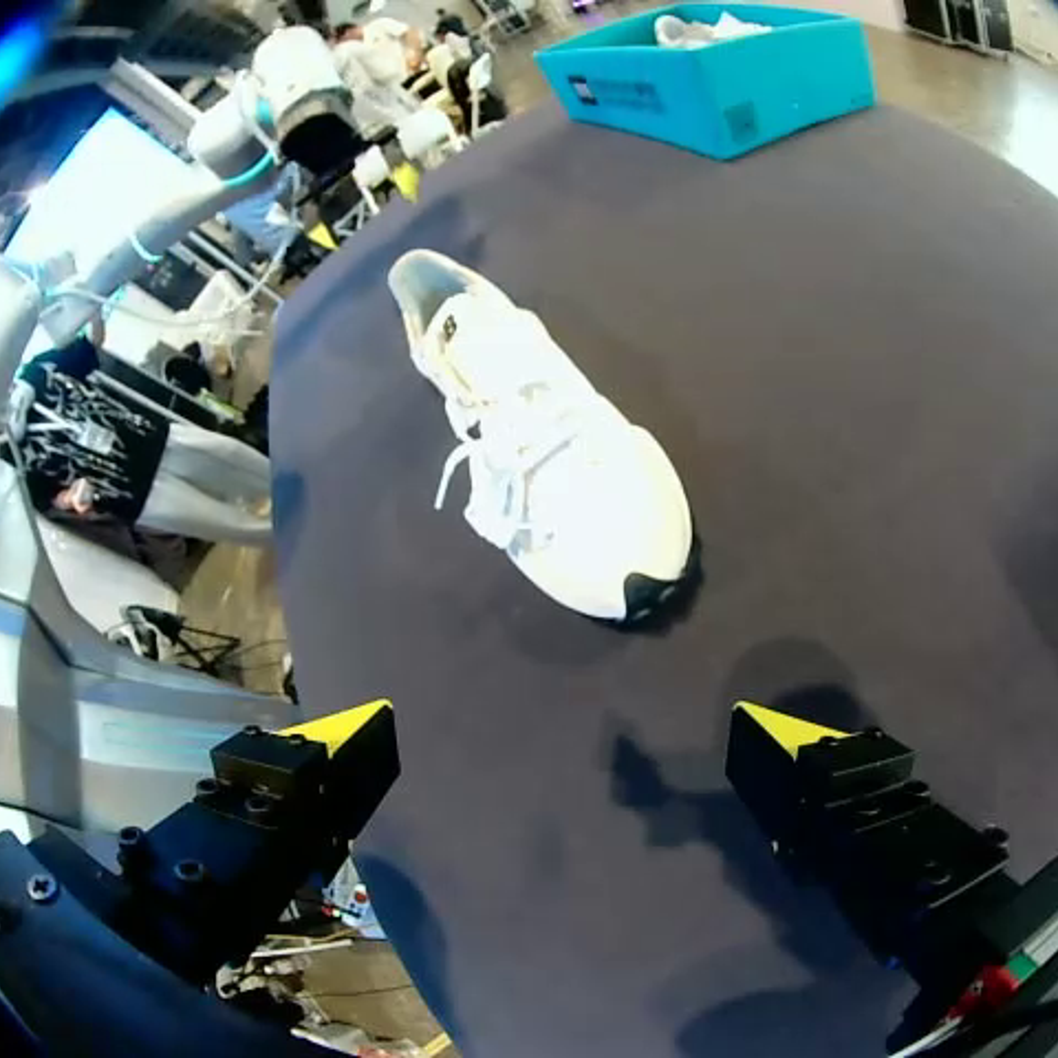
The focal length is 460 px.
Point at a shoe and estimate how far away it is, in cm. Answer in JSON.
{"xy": [545, 441], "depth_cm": 22.3}
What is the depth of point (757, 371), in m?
0.268
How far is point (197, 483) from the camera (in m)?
1.320
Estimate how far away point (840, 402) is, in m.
0.238
